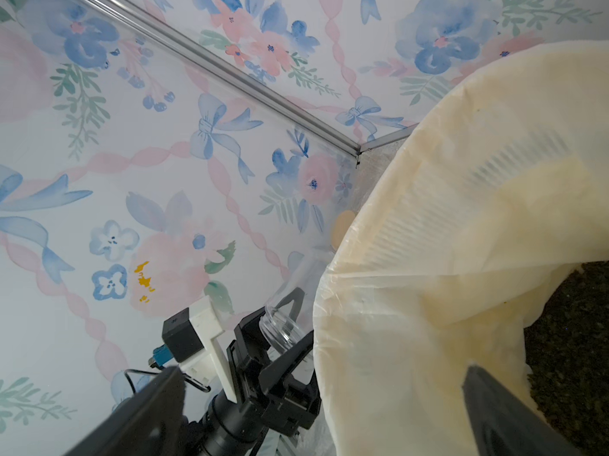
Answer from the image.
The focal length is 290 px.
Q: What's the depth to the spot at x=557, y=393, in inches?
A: 11.7
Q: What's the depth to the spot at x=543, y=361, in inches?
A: 12.5
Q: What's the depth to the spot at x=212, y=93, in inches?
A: 26.8
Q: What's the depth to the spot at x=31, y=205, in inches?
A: 20.8
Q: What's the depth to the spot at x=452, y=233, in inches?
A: 9.8
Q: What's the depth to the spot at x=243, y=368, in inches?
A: 11.7
